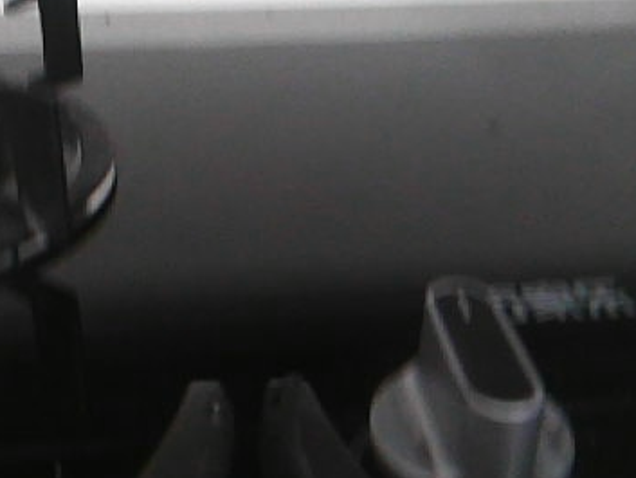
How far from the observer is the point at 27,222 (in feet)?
0.884

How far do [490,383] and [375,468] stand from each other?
0.044 m

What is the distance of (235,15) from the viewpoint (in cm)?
53.7

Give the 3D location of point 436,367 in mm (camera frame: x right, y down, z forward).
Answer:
(24, 26, 185)

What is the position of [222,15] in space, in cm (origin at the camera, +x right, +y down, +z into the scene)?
(-5.8, -13.7, 53.6)

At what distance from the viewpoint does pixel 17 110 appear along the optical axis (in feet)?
0.809

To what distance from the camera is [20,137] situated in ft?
0.826

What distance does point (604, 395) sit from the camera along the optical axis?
0.232 meters

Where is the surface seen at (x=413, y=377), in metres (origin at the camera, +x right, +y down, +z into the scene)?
(0.021, 0.030, 0.198)

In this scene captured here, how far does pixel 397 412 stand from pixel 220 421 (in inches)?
3.99

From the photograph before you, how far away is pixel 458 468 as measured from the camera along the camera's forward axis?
17.7 cm

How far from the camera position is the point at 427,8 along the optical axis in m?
0.561

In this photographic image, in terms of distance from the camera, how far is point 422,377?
194mm

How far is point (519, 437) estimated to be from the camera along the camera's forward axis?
0.168m
